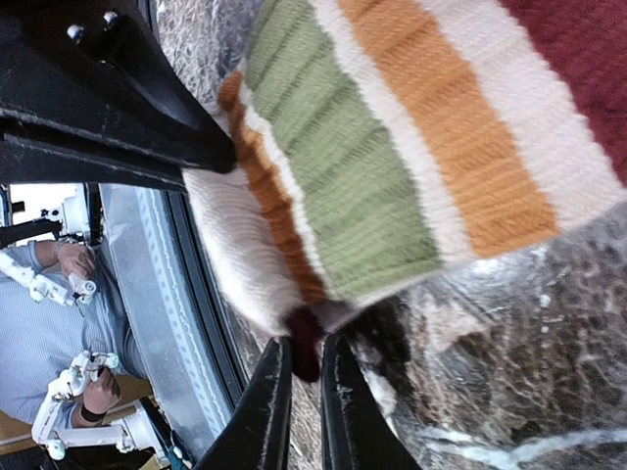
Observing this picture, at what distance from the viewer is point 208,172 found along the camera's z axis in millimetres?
97

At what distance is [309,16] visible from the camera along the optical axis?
6.4 centimetres

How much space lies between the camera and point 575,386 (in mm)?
46

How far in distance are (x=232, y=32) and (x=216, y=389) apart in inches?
8.44

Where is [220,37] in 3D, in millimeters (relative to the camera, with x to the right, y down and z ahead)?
(-35, -83, 121)

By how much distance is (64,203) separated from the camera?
2.511 ft

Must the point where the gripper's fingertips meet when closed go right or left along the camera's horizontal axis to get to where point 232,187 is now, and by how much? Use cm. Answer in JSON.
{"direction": "left", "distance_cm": 2.2}

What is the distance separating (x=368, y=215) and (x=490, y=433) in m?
0.061

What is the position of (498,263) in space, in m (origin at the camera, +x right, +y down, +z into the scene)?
(0.038, 0.005, 0.058)

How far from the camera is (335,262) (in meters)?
0.079

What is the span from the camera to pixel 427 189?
56 millimetres

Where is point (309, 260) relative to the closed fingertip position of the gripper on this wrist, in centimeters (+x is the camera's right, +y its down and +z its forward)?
(0.0, -2.4, 0.5)

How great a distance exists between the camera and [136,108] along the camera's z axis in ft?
0.243

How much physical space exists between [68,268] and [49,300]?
0.110m

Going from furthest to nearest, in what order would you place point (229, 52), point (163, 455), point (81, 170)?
point (163, 455)
point (229, 52)
point (81, 170)

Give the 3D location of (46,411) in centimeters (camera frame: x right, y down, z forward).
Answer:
(-72.6, 49.6, 66.4)

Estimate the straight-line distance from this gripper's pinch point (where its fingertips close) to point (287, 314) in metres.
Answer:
0.012

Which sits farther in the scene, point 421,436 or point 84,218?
point 84,218

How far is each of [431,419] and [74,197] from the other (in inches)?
38.79

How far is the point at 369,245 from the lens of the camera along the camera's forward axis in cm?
7.0

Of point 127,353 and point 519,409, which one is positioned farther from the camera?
point 127,353

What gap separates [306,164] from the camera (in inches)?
3.15

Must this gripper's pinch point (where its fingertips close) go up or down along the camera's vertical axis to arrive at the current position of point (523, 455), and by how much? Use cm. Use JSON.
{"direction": "down", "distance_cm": 2.2}

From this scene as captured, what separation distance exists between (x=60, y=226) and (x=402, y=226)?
3.365 feet

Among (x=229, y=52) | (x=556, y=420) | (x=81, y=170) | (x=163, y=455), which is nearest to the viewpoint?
(x=556, y=420)

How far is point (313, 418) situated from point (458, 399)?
0.239 feet
